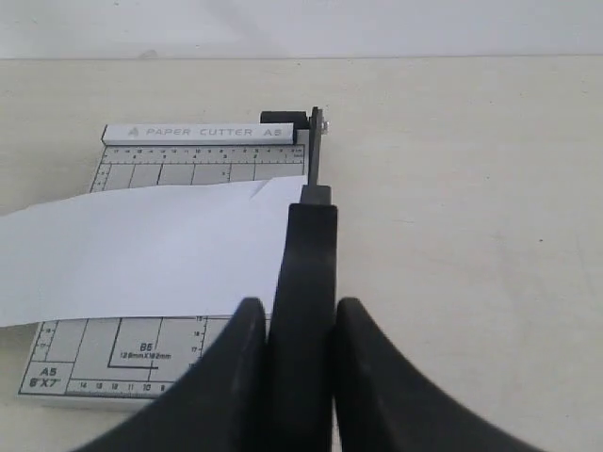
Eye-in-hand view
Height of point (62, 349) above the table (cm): 4
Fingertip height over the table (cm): 22
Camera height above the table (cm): 34
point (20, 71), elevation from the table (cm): 0
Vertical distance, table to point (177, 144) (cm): 4
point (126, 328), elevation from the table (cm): 4
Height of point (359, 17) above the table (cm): 6
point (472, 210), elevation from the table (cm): 0
